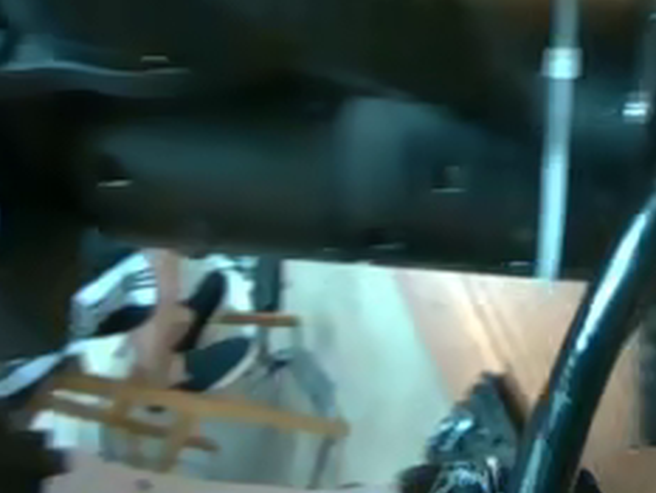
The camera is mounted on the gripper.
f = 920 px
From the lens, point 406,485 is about 52.3 centimeters away.
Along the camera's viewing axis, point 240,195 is 16.3 centimeters out.
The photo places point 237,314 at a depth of 255.2 centimeters.
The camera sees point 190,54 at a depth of 12.9 centimeters.
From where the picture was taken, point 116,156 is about 16.4 centimeters away.
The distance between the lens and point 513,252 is 15.8 centimeters.
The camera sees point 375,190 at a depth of 15.6 centimeters.
